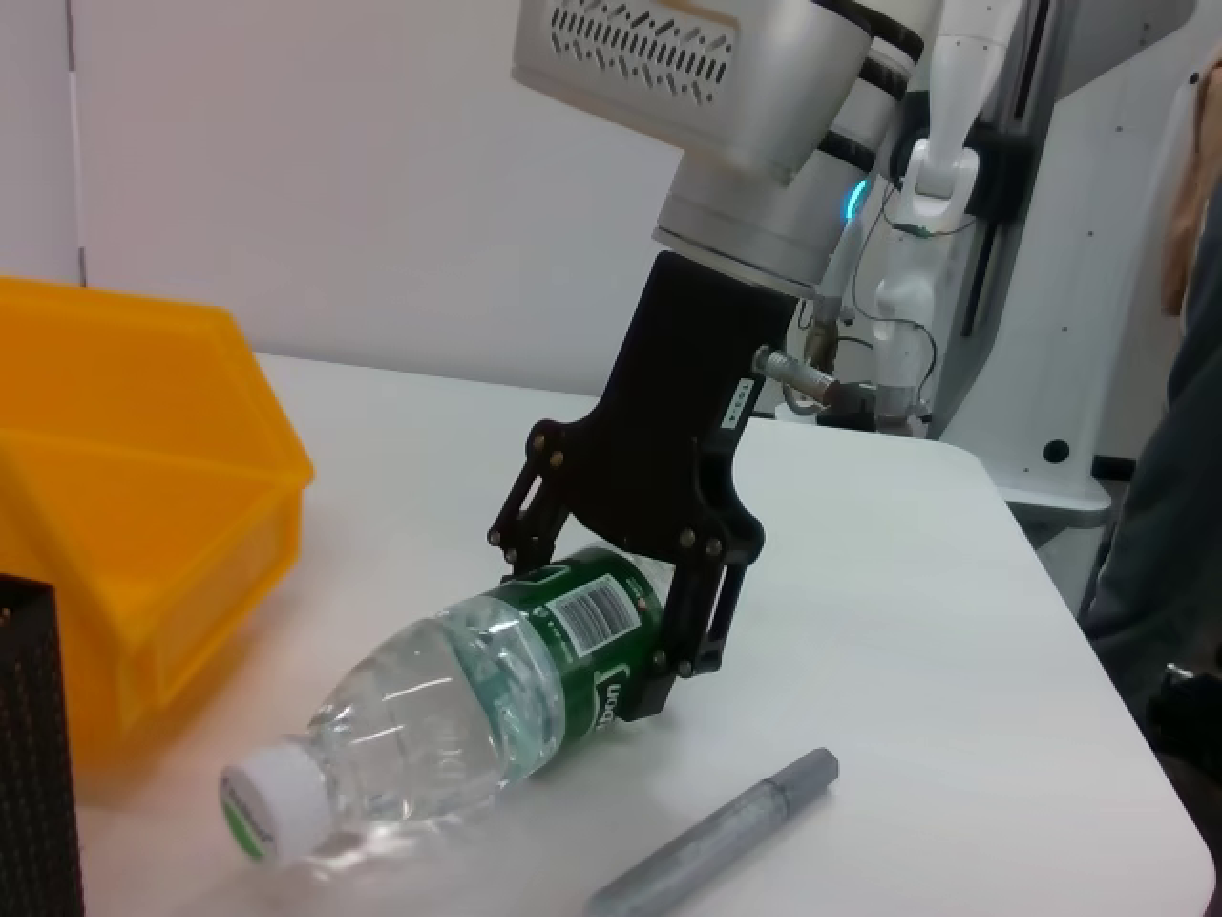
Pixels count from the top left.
Query: Of the bottle and the pen holder, which is a longer way from the camera?
Result: the bottle
Query: Does the bottle measure less than 3.4 centimetres from side to side? Yes or no?
Result: no
Query: how long the bottle in real life
Measure in cm. A rough figure will do. Write numbers in words.
Result: fifteen centimetres
Query: How far would I have to move to get from the bottle @ (478, 692) to the pen holder @ (41, 854) in a straight line, in cm? A rough figure will do. Write numbers in words.
Result: twelve centimetres
